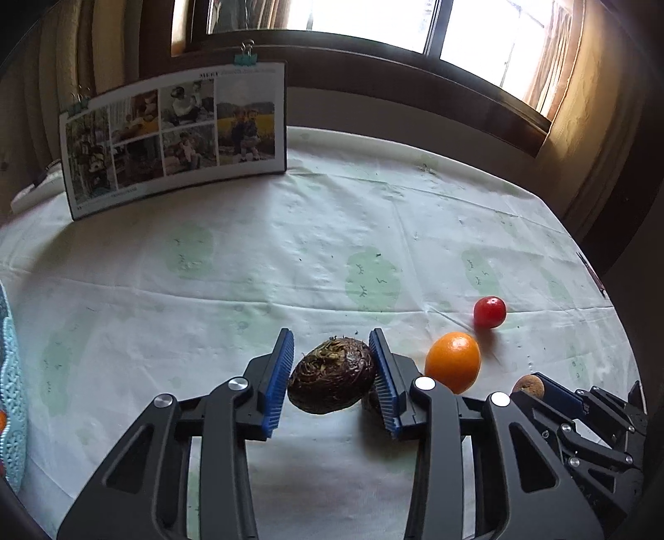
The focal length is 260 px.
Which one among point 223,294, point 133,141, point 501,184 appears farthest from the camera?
point 501,184

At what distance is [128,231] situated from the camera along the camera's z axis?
197mm

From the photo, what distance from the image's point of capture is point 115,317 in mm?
139

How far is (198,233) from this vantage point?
20.8 centimetres

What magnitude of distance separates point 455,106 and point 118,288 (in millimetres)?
813

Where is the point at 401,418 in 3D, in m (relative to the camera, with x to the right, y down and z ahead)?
(0.021, 0.043, 0.064)

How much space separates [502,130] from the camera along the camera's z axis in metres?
0.573

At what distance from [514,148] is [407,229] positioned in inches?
28.94

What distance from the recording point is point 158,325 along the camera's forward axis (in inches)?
5.70

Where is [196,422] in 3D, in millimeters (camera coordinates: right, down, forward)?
(-42, 47, 62)

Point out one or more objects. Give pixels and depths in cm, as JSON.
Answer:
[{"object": "photo card", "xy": [174, 137], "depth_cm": 21.7}, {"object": "dark wrinkled brown round fruit", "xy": [331, 376], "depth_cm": 9.3}]

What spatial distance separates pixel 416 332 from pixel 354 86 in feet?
2.047

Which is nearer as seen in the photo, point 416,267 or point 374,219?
point 416,267

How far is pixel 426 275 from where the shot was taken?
214 mm

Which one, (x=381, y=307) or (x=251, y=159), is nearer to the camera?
(x=381, y=307)

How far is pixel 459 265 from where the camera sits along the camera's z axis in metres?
0.231

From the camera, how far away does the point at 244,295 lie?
174mm

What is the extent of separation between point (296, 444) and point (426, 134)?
29.49 inches
